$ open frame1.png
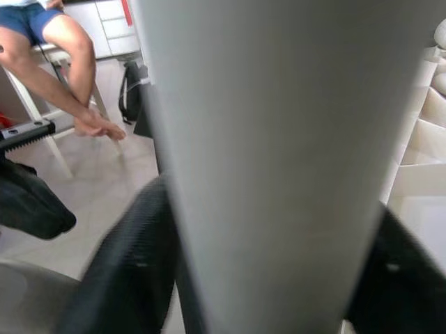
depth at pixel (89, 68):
118 centimetres
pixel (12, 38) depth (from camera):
100 centimetres
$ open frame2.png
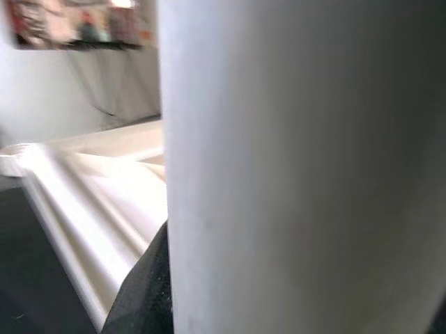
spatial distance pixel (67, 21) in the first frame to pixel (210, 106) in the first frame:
135 centimetres
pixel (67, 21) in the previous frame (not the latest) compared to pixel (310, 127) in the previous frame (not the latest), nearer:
pixel (310, 127) in the previous frame (not the latest)
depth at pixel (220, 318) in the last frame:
6 centimetres
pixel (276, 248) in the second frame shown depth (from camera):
5 centimetres
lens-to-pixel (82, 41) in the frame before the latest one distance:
113 centimetres
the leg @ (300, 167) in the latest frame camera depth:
5 centimetres
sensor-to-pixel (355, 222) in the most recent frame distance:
5 centimetres
